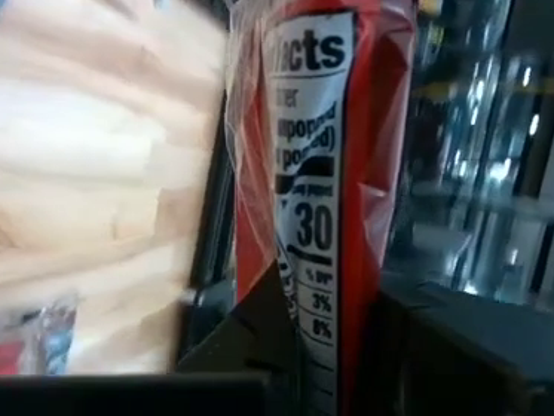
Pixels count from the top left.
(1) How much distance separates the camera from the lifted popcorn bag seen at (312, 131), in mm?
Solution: 67mm.
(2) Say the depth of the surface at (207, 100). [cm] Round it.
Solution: 54cm.
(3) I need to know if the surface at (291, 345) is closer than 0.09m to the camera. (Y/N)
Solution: Y.
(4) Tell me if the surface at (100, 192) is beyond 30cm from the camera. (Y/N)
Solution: Y.
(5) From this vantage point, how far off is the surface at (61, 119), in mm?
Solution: 329mm.
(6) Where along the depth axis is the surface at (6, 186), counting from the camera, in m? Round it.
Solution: 0.30m.
